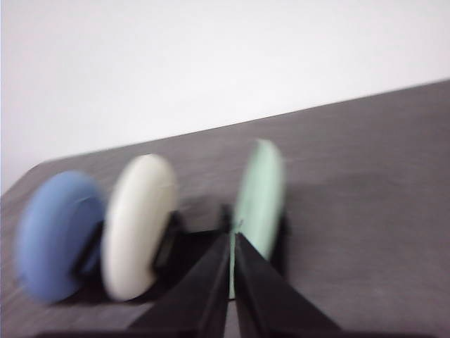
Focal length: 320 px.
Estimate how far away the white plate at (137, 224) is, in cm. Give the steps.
True size ≈ 18.8 cm
Edges: (114, 298), (157, 155)
Size in pixels = √((157 - 114)² + (298 - 155)²) = 149 px
Depth = focal length × true size / size in pixels = 320 × 18.8 / 149 = 40.4 cm
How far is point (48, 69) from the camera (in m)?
0.811
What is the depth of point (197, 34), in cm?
69.3
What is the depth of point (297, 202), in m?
0.520
